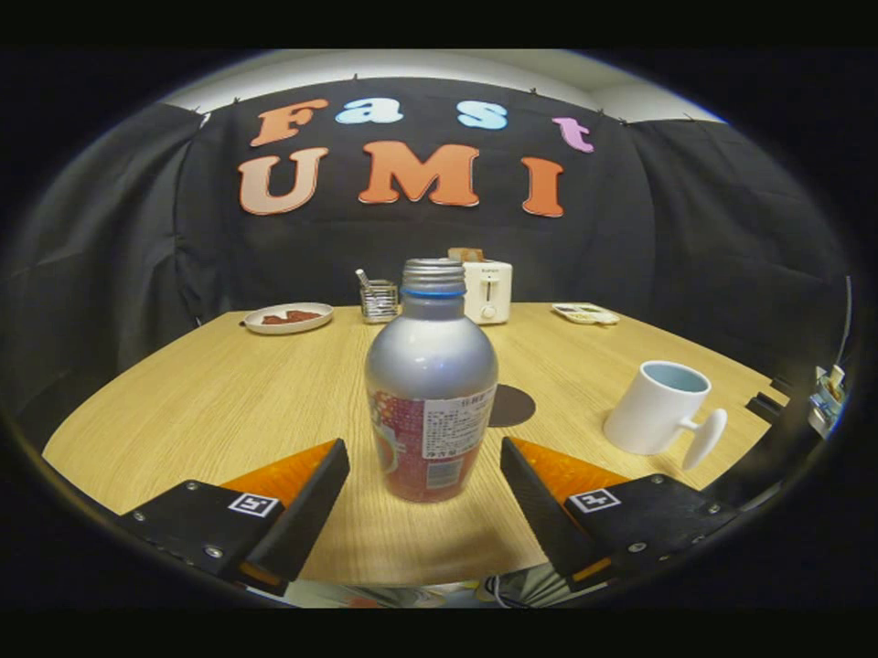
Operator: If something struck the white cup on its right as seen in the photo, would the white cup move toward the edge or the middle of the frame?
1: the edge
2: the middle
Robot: 2
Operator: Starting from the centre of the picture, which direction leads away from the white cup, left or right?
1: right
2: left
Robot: 2
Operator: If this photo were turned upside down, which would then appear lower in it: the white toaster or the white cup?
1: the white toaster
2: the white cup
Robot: 1
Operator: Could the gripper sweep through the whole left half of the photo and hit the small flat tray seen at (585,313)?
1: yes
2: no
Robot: 2
